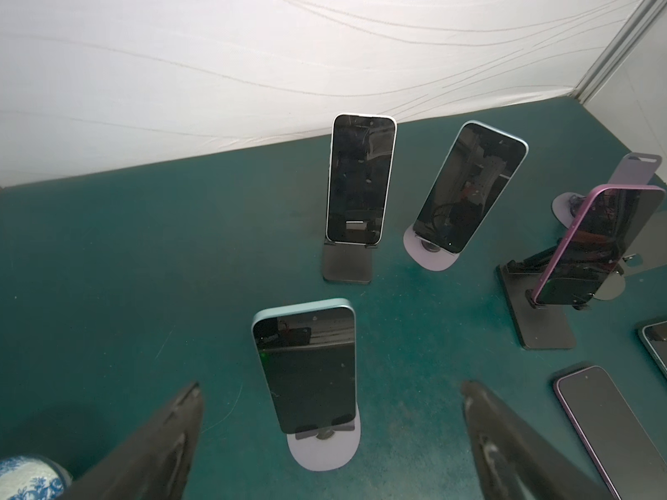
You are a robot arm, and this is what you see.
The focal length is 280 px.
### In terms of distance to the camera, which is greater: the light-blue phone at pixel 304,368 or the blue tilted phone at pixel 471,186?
the blue tilted phone

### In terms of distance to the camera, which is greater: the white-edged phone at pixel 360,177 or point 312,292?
point 312,292

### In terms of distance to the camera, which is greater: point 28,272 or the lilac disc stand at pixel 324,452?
point 28,272

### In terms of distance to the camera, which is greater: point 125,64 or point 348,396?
point 125,64

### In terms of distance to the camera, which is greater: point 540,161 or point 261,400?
point 540,161

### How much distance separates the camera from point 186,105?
17.2 inches

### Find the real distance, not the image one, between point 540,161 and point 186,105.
25.1 inches

